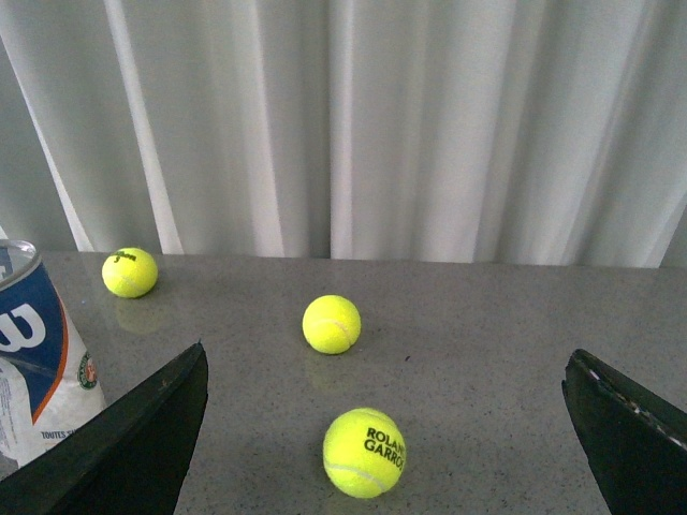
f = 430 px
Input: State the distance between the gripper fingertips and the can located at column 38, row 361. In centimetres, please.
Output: around 25.1 cm
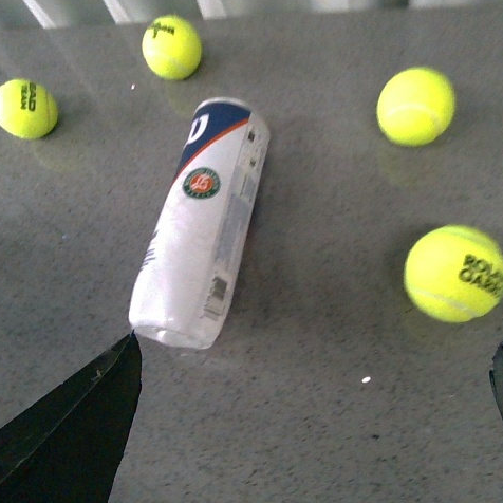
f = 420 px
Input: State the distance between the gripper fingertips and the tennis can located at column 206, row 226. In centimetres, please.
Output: around 23.2 cm
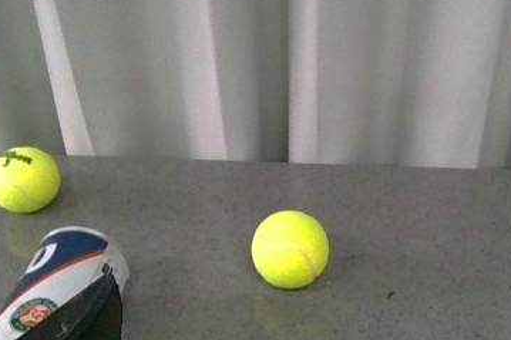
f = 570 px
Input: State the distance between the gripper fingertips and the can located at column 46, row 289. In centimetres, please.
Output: around 35.6 cm
